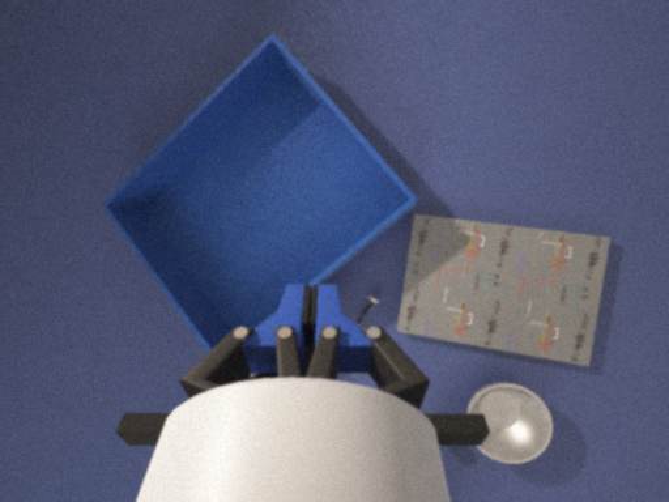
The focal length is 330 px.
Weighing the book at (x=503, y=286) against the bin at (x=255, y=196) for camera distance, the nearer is the book.
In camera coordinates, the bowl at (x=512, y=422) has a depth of 38.6 cm.
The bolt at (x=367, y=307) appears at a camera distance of 41.1 cm.
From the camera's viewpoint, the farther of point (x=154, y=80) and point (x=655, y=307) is point (x=154, y=80).
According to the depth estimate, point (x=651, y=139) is 36.2 cm from the camera.
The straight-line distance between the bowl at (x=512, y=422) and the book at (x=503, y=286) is 16.1 cm.
